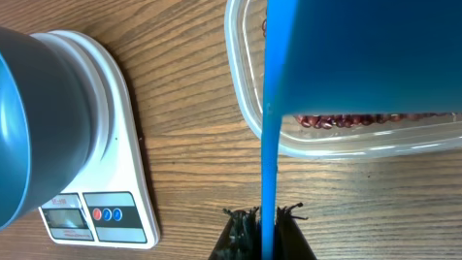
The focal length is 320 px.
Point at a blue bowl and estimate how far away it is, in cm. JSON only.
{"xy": [27, 120], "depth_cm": 20.4}
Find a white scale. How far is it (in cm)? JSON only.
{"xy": [98, 215], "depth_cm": 31.5}
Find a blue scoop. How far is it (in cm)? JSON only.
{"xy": [422, 26], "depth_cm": 16.3}
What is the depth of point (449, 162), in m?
0.210
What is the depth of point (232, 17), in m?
0.175
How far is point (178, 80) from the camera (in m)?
0.281
